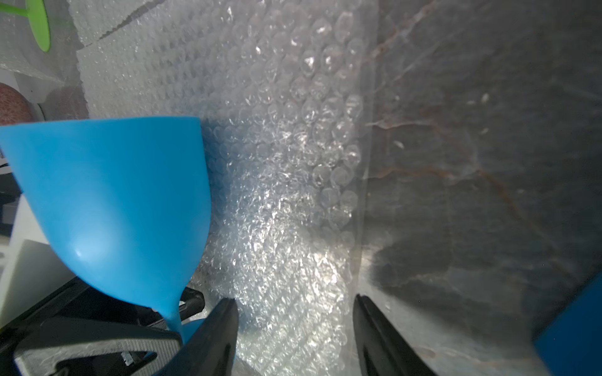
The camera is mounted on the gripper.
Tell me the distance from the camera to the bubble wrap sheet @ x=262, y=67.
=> Roughly 10.9cm.
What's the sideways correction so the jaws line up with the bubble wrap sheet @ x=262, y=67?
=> Left by 1.8cm.
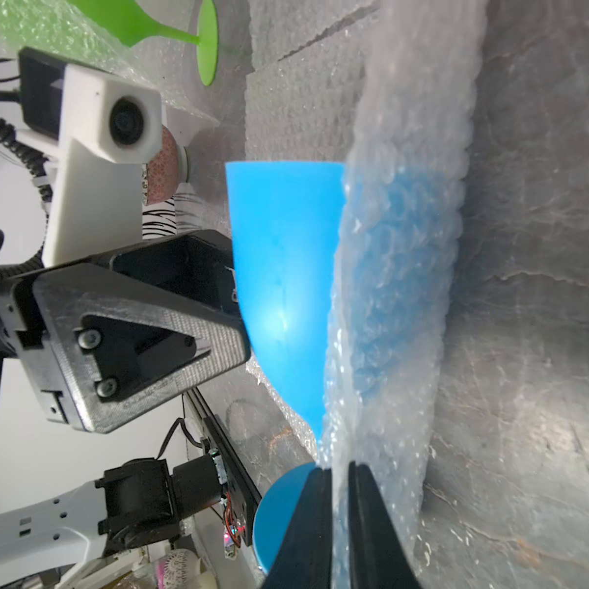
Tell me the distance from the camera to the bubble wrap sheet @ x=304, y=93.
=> Roughly 21.1cm.
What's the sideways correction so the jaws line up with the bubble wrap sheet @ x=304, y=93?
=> Left by 2.4cm.
